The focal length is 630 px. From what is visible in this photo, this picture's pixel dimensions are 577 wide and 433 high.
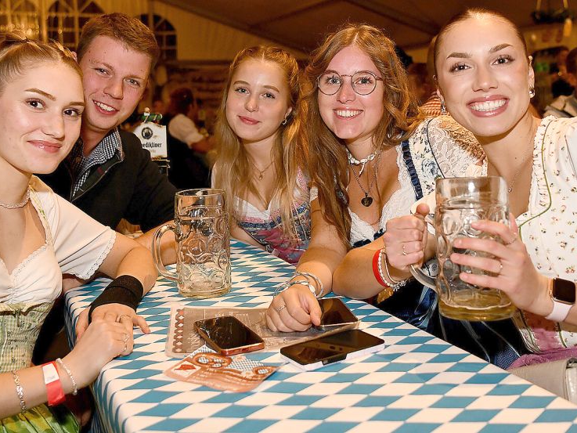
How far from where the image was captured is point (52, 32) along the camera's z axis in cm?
1140

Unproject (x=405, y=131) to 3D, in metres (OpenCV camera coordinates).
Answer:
(0.39, -0.29, 2.10)

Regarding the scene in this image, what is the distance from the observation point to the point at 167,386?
3.47 feet

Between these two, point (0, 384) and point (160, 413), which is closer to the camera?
point (160, 413)

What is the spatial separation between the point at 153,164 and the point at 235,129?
1.27 ft

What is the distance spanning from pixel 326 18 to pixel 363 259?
31.4 ft

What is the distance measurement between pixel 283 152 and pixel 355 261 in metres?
1.11

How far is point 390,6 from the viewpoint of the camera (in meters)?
9.84

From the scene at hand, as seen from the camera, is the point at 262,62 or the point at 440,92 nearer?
the point at 440,92

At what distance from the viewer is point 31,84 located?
143cm

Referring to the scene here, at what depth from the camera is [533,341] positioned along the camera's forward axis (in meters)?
1.49

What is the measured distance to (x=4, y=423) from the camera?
4.26 ft

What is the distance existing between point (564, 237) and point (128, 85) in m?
1.73

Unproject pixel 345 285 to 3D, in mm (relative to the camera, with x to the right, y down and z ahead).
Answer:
(145, 175, 1599)

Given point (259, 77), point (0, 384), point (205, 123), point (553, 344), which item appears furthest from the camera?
point (205, 123)

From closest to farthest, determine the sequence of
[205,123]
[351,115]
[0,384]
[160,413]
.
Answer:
[160,413] < [0,384] < [351,115] < [205,123]

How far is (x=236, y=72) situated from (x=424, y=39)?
9.04 metres

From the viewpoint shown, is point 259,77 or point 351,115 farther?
point 259,77

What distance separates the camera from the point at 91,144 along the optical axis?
2.46m

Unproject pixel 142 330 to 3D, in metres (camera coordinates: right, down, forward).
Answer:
(-0.31, 0.24, 1.36)

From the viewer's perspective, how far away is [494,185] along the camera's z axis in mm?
1002

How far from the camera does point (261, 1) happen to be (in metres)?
10.6

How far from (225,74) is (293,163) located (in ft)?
2.03
